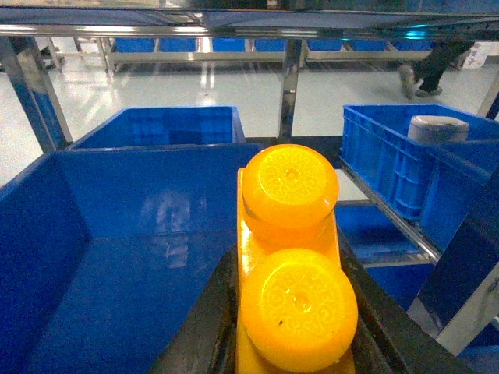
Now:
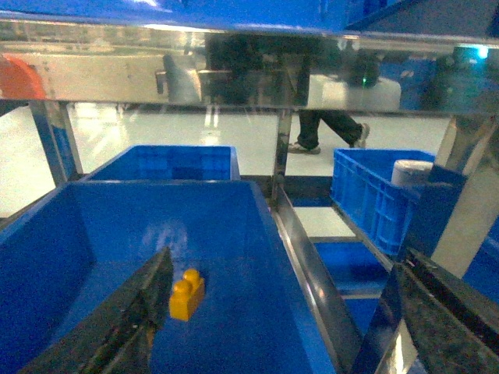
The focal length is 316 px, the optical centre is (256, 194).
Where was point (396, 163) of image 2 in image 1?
[413, 119]
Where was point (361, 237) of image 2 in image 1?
[375, 200]
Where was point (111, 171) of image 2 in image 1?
[101, 137]
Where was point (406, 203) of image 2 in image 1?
[433, 163]
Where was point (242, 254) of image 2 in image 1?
hidden
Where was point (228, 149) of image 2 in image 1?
[229, 109]
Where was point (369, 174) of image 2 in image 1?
[386, 132]
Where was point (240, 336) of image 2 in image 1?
hidden
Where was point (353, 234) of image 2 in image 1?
[366, 198]
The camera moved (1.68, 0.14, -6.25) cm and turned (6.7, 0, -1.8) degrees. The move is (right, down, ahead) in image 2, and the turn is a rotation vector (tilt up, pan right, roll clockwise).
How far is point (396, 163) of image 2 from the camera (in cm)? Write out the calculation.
Match in image 1: (413, 119)
Lens distortion: small
Corrected for the turn = (413, 119) rotated by (-6.7, 0, 1.8) degrees = (412, 162)
Disparity in x = 412 - 396 = 16 px
Pixels from centre = 412 - 256 = 156 px
Depth = (focal length · move right - pixels from centre · move ahead) / disparity = (316 · 1.68 - 156 · (-6.25)) / 16 = (530.88 - (-975)) / 16 = 1505.88 / 16 = 94.1 cm
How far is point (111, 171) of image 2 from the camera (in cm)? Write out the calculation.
Match in image 1: (101, 137)
Lens distortion: small
Corrected for the turn = (101, 137) rotated by (-6.7, 0, 1.8) degrees = (105, 170)
Disparity in x = 105 - 111 = -6 px, too small to triangulate
Estimated depth ≈ 78.0 cm
